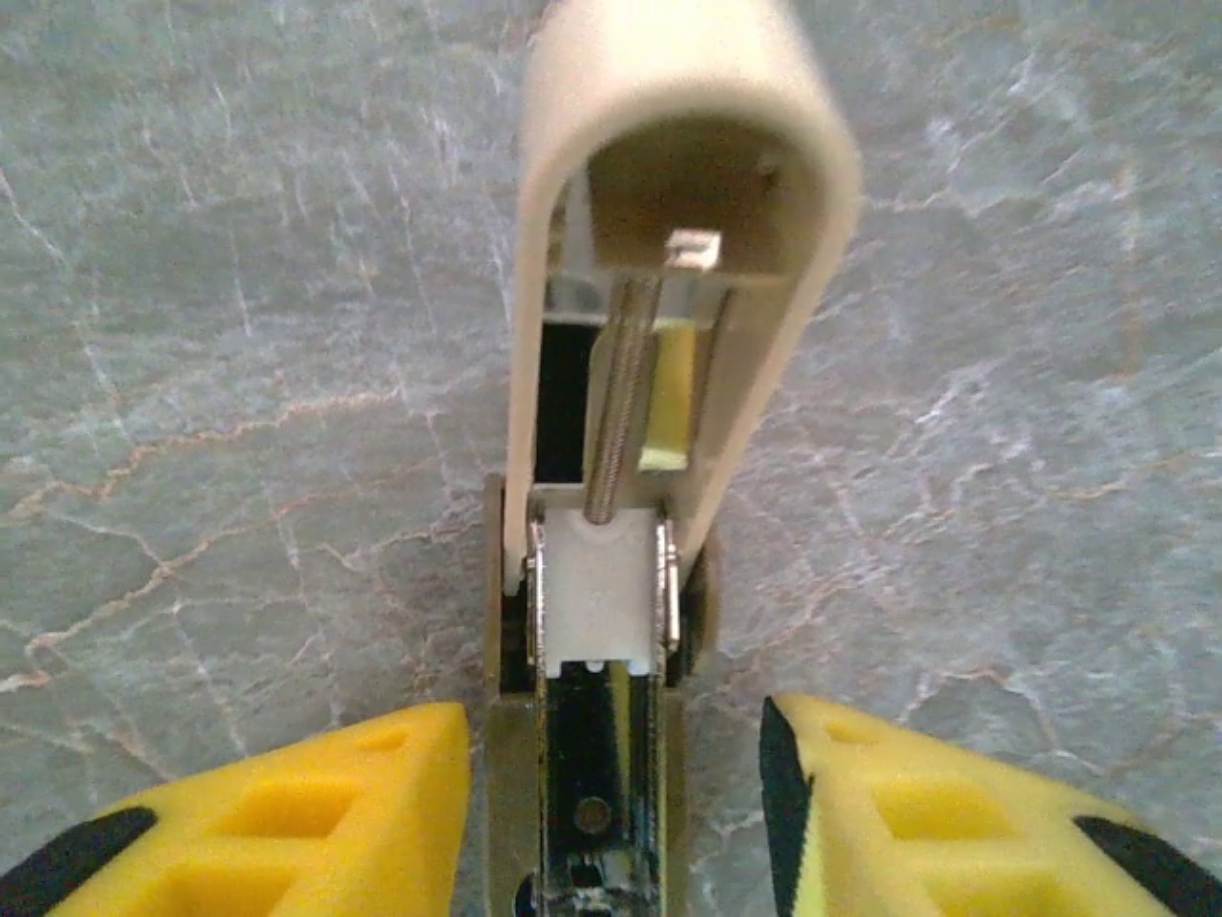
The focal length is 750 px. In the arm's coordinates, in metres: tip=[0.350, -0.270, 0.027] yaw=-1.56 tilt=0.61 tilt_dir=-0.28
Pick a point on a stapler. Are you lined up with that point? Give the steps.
Stapler: at (602, 574)
Spot straight below the gripper: (611, 738)
Offset right in the picture: about -0.003 m
Offset up in the picture: about 0.020 m
Picture right, in the arm's axes = (cos(yaw), sin(yaw)) = (cos(-1.56), sin(-1.56)) = (0.011, -1.000)
Picture up, in the arm's axes = (-sin(yaw), cos(yaw)) = (1.000, 0.011)
Move = offset right * picture right + offset up * picture up = -0.003 * (0.011, -1.000) + 0.020 * (1.000, 0.011) = (0.020, 0.003) m
Goal = tip + move = (0.350, -0.270) + (0.020, 0.003) = (0.370, -0.267) m
Length of the move = sqrt(0.020^2 + 0.003^2) = 0.02022 m
Lined up (within 0.02 m)? 0.02022 >= 0.02, so no
